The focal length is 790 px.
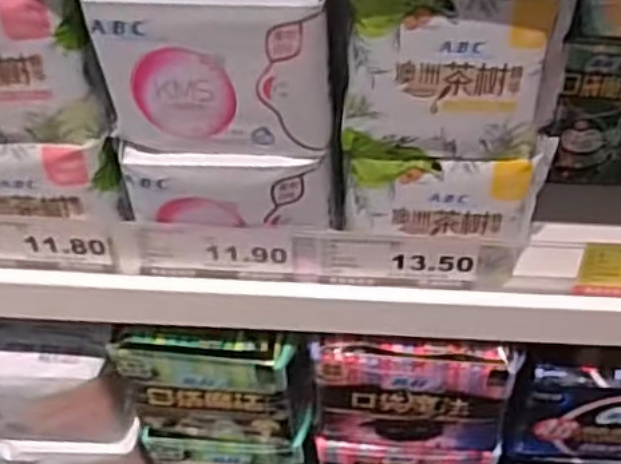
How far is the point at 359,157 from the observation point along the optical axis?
407 mm

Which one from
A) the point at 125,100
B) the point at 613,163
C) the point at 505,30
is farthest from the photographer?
the point at 613,163

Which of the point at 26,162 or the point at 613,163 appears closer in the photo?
the point at 26,162

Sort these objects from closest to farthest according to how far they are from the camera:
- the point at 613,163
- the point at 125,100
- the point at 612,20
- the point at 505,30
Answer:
the point at 505,30, the point at 125,100, the point at 612,20, the point at 613,163

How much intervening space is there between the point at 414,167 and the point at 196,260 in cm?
13.7

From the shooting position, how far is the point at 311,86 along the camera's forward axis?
0.375 m

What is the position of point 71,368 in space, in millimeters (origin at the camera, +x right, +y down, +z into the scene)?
(-158, 92, 532)

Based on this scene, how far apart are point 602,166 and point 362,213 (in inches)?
7.56

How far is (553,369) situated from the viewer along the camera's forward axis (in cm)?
48.0

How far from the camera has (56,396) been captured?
527 mm

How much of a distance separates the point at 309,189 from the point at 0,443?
0.341 meters

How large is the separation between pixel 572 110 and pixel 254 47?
0.231 meters

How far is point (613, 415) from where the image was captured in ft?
1.602

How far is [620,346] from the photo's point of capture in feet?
1.633

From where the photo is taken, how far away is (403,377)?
481 millimetres

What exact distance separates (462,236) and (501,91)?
89 mm

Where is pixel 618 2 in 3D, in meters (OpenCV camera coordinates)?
(0.171, -0.127, 0.432)

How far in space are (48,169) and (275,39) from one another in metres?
0.150

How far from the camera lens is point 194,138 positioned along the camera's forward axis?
398 mm

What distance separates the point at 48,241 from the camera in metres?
0.462

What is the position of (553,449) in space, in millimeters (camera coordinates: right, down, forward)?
(169, 152, 526)

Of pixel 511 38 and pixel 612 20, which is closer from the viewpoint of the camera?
pixel 511 38

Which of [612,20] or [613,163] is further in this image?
[613,163]
